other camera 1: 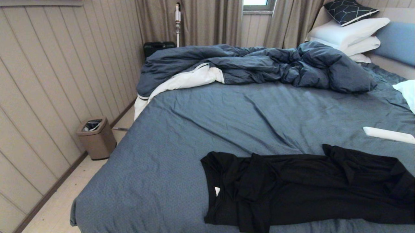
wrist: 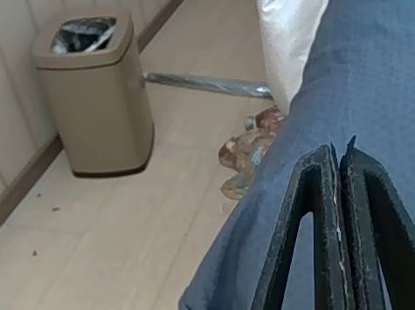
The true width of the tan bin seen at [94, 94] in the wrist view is 7 inches.
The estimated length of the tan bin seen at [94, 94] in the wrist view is 12 inches.
